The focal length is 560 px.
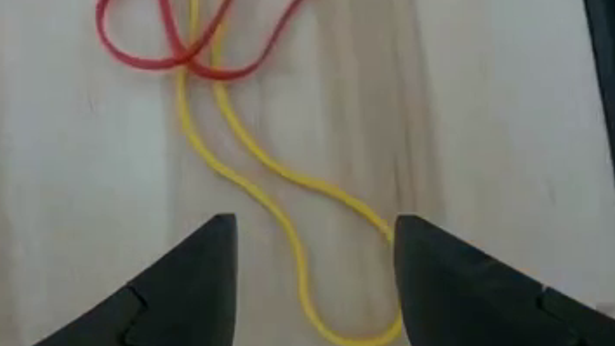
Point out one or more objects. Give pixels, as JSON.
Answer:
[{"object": "yellow rubber band", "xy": [280, 199]}, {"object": "red rubber band", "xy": [228, 0]}]

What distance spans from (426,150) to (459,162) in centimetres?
1.1

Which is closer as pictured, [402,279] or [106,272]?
[402,279]

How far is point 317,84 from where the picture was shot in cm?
15.7

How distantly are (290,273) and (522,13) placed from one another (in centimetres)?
11.2

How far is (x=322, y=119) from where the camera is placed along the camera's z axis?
6.14 inches

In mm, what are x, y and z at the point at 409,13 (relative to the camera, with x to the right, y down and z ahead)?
(30, -48, 169)

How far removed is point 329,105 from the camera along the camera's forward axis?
157 millimetres

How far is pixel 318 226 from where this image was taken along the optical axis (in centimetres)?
15.2

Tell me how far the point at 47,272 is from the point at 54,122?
36mm

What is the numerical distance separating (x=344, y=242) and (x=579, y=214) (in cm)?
7.8

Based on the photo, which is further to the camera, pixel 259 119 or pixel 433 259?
pixel 259 119

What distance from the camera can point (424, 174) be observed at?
0.164 m

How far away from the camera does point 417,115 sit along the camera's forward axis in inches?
6.52

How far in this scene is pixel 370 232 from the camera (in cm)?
15.6

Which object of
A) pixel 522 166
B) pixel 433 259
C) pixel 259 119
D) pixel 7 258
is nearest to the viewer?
pixel 433 259

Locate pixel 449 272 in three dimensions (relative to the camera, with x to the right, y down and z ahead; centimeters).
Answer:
(2.0, 1.4, 8.3)

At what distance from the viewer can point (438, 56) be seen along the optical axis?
0.558ft
